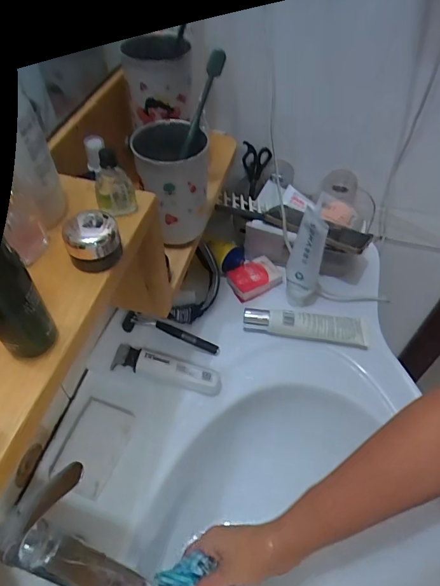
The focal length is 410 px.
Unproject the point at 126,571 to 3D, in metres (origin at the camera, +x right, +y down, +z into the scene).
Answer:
(-0.082, 0.245, 0.362)

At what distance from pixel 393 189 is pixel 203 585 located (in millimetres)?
619

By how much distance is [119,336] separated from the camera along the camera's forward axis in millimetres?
582

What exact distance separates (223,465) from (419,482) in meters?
0.265

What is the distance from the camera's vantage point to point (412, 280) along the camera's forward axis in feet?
2.672

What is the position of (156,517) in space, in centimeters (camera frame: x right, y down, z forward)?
(-8.0, 28.2, 51.7)

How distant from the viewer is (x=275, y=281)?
648 mm

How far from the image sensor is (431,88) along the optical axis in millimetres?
507

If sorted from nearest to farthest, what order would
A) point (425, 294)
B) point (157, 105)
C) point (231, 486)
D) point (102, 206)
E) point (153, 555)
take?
point (102, 206), point (157, 105), point (153, 555), point (231, 486), point (425, 294)

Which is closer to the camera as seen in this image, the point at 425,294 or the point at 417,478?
the point at 417,478

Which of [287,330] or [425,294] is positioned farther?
[425,294]

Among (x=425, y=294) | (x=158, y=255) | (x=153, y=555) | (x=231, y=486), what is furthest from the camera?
(x=425, y=294)

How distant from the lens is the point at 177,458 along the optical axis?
1.782 feet

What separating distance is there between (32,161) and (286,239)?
45.1cm

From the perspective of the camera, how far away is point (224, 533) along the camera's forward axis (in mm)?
430

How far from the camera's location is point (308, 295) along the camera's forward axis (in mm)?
622

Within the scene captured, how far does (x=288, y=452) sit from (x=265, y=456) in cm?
3.2

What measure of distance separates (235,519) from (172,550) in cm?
8.8

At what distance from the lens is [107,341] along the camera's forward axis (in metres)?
0.581

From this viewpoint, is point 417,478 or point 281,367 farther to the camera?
point 281,367

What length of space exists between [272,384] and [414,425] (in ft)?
0.740

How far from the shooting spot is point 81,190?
0.325m

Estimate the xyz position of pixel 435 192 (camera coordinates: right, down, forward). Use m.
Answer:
(0.354, -0.166, 0.677)
